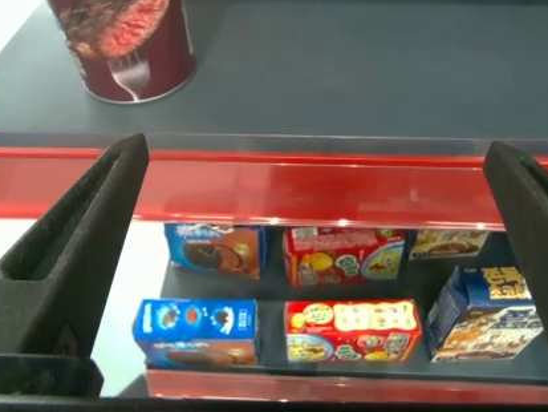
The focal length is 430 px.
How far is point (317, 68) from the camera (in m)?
0.249
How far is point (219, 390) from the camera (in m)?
0.535
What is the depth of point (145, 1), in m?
0.198
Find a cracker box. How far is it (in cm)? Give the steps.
Position in the image: (341, 330)
Endpoints: (287, 332), (421, 329)
Apparent size = √((421 - 287)² + (332 - 329)²) = 134 px
Actual size ≈ 14.8 cm
Depth = focal length · actual size / apparent size = 430 · 14.8 / 134 = 47.5 cm
